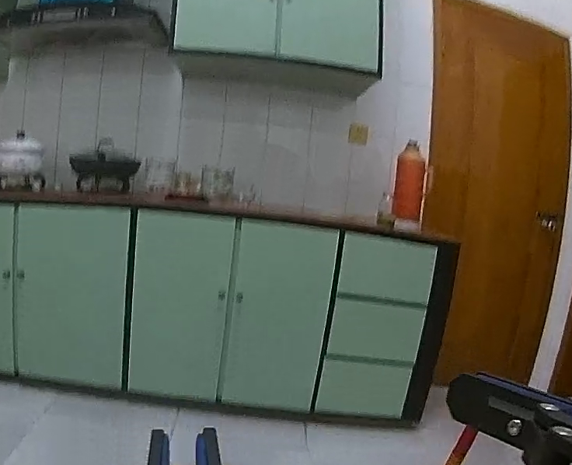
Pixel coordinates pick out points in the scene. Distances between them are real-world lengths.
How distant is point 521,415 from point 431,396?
90.62 inches

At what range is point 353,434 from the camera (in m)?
1.733

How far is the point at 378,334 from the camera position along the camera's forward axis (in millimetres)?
1741

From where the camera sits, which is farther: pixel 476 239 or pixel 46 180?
pixel 476 239

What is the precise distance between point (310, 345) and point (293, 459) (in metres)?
0.425

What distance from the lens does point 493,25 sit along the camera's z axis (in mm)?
2201

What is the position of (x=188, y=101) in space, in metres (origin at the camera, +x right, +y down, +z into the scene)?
(-0.425, -0.615, 2.123)

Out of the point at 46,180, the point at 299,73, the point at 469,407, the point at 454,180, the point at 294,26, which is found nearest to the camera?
the point at 469,407

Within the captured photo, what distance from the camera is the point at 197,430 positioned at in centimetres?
158.8

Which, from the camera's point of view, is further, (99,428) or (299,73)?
(299,73)

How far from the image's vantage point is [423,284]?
1.736 metres

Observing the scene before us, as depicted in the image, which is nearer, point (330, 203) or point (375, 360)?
point (375, 360)

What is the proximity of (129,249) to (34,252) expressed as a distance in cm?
37.6

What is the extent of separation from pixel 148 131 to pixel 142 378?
1.120 m

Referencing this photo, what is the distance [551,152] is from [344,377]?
1.696 meters

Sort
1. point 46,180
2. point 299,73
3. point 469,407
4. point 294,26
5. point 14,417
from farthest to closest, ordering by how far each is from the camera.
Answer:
point 46,180, point 299,73, point 294,26, point 14,417, point 469,407

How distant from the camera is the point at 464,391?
0.170m

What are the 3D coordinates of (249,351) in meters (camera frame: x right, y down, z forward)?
(-0.132, 0.438, 1.714)

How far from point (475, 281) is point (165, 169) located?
1619 millimetres

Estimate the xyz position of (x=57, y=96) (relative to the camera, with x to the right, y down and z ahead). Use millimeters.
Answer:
(-1055, -704, 2059)

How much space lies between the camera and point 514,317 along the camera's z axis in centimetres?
238.4

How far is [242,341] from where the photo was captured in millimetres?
1707

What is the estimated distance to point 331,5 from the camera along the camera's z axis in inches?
66.80
